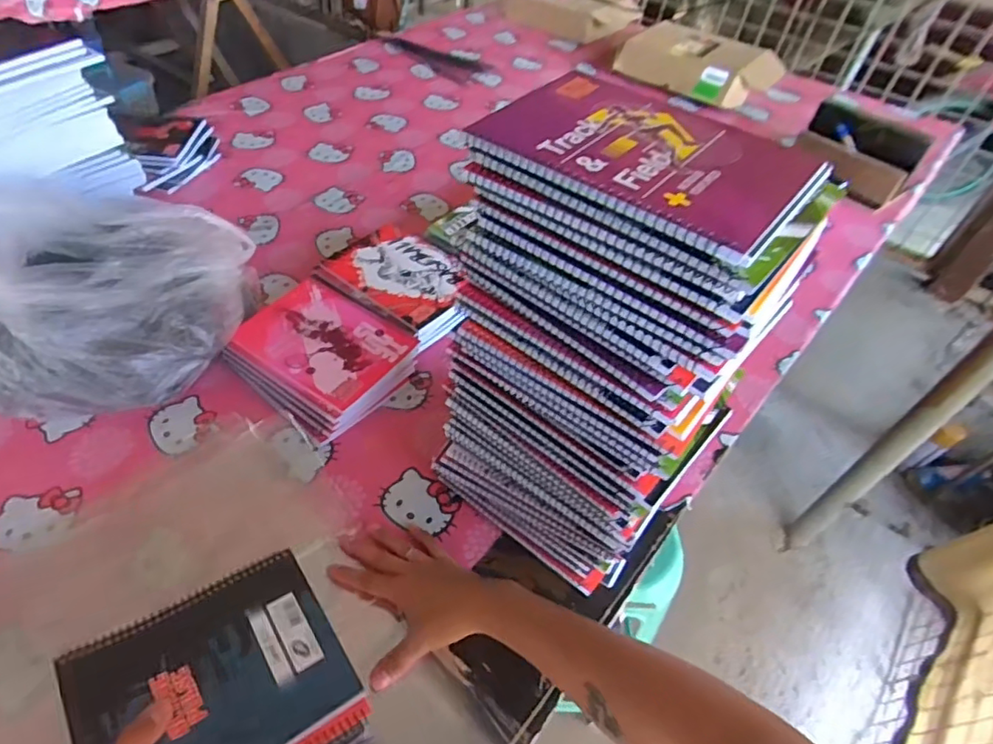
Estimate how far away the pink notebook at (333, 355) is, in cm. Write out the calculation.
Edge pixels: (278, 297), (411, 372)
True size ≈ 19.5 cm
Size in pixels = √((411 - 278)² + (372 - 297)²) = 153 px
Focal length ≈ 590 px
Depth = focal length · true size / size in pixels = 590 · 19.5 / 153 = 75.2 cm
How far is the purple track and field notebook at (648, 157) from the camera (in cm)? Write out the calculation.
Edge pixels: (468, 127), (829, 171)
True size ≈ 23.7 cm
Size in pixels = √((829 - 468)² + (171 - 127)²) = 364 px
Depth = focal length · true size / size in pixels = 590 · 23.7 / 364 = 38.4 cm
